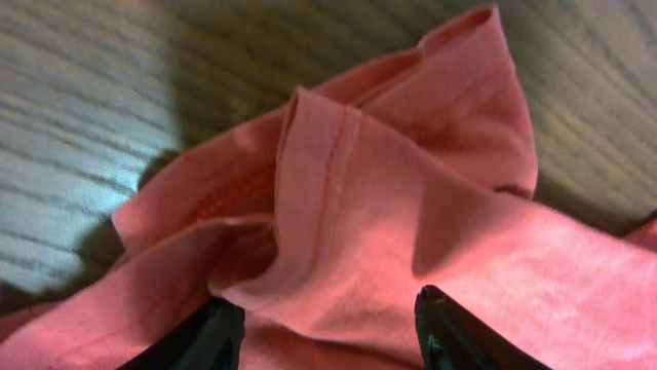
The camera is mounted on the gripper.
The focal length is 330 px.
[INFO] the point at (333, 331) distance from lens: 4.1 inches
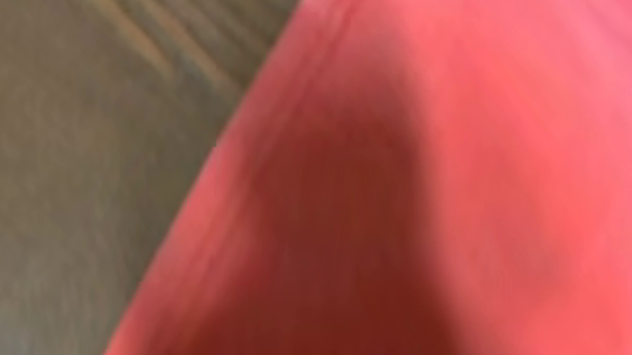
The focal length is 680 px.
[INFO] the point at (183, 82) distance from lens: 9.6 inches
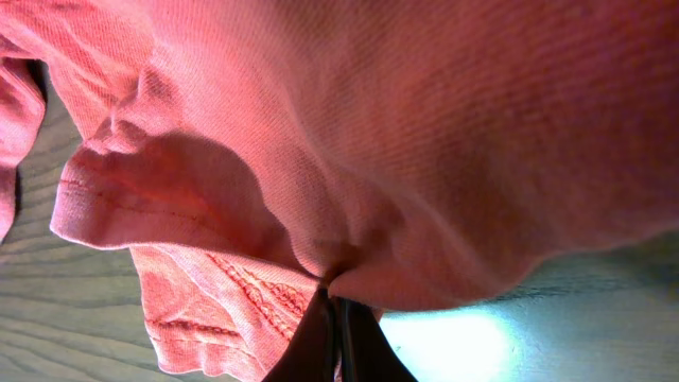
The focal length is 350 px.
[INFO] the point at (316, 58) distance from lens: 3.0 inches
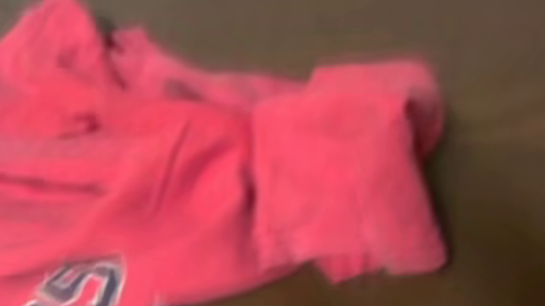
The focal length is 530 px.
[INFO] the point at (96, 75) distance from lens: 16.9 inches
